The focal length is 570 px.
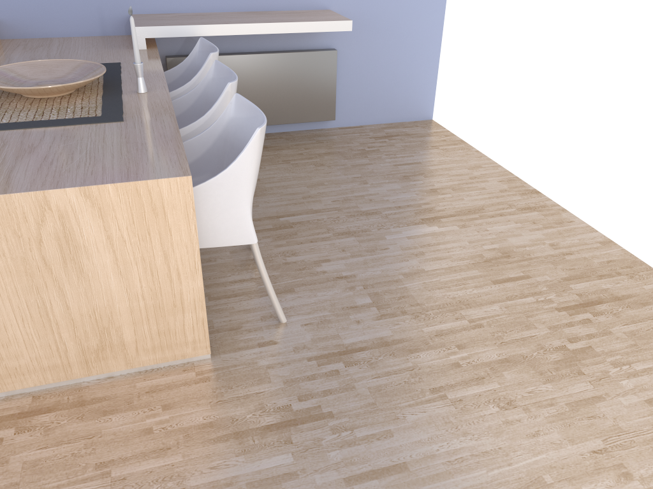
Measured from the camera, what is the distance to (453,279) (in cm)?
253

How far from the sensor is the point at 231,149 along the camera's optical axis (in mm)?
2286

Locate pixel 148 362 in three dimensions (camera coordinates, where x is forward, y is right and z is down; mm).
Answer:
(1981, -622, 414)

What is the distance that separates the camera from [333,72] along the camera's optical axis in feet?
13.2

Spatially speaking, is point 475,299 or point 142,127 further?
point 475,299

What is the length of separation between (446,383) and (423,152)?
88.2 inches

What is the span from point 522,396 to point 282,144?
8.42ft

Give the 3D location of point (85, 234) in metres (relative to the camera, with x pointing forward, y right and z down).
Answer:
(1.68, -0.72, -0.03)

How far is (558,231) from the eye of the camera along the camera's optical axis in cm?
294

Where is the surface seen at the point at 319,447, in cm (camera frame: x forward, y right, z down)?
(172, -2, 62)

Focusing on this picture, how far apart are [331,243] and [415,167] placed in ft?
3.72

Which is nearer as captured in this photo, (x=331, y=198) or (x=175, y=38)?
(x=331, y=198)

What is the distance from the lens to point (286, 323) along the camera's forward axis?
7.35ft

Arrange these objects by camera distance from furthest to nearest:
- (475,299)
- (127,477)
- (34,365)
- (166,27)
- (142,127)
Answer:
(166,27) → (475,299) → (142,127) → (34,365) → (127,477)

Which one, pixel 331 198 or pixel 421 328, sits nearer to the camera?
pixel 421 328

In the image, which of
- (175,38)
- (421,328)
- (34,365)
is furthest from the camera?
(175,38)

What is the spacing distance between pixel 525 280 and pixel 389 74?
2.26 metres

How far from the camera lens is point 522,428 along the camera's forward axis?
180cm

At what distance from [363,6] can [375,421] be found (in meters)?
3.07

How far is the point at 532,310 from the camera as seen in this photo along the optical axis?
2347 millimetres

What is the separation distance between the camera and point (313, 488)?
1598 millimetres

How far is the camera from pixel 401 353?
2.10m

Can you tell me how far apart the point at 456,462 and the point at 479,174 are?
227cm
